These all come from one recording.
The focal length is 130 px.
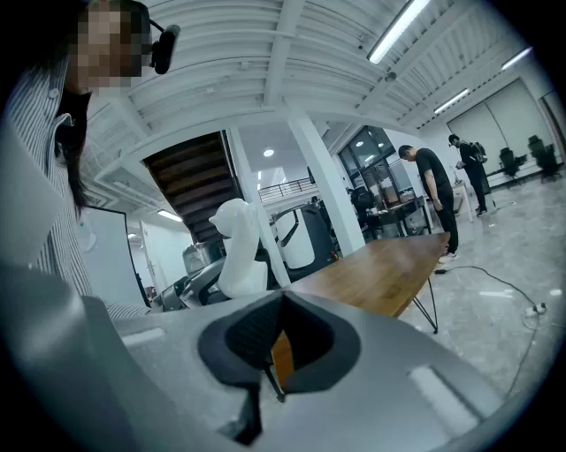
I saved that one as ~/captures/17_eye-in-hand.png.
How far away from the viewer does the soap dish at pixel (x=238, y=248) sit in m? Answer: around 0.17 m
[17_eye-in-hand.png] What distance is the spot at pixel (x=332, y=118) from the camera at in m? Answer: around 1.92 m
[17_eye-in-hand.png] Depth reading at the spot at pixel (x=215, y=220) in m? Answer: around 0.18 m
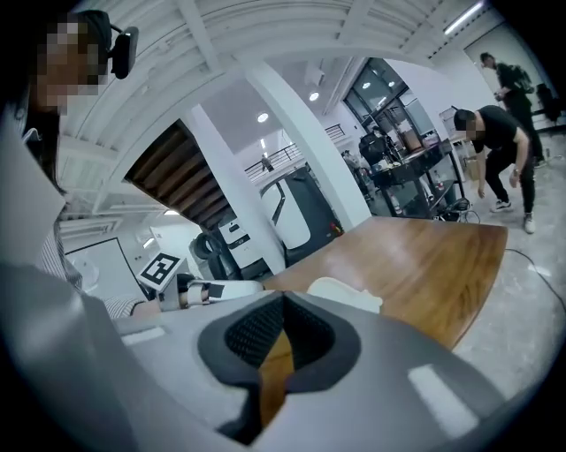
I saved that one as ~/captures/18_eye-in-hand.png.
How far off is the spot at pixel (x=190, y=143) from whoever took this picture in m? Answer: around 1.55 m
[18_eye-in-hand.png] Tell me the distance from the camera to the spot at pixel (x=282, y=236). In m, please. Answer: around 1.61 m
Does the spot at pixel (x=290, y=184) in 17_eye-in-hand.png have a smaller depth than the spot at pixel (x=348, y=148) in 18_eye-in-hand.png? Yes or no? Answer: no
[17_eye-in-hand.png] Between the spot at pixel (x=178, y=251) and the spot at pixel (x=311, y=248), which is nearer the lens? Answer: the spot at pixel (x=311, y=248)
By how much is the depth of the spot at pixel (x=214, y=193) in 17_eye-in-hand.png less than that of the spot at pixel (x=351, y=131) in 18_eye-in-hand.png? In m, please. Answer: 3.07 m
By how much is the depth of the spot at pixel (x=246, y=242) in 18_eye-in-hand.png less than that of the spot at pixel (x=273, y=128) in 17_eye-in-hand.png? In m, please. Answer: 2.71 m
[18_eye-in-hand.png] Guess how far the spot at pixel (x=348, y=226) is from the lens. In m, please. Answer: around 1.13 m
